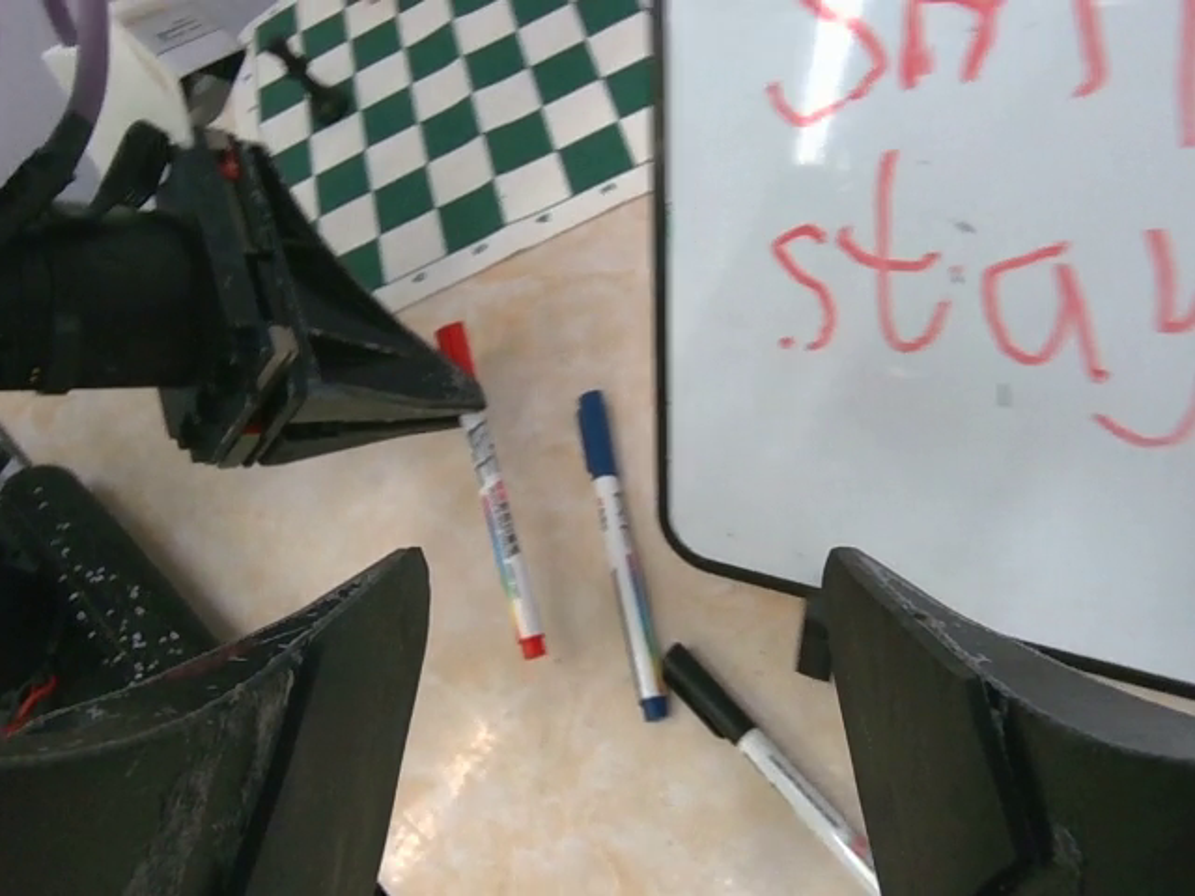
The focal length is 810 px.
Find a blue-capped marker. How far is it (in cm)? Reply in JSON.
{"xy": [592, 402], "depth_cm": 35.3}
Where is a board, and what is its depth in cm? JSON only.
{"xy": [1048, 243], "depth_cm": 20.4}
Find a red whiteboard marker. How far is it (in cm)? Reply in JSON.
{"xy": [449, 336], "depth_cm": 33.3}
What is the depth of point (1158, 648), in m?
0.233
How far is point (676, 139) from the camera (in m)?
0.237
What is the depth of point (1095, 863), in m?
0.061
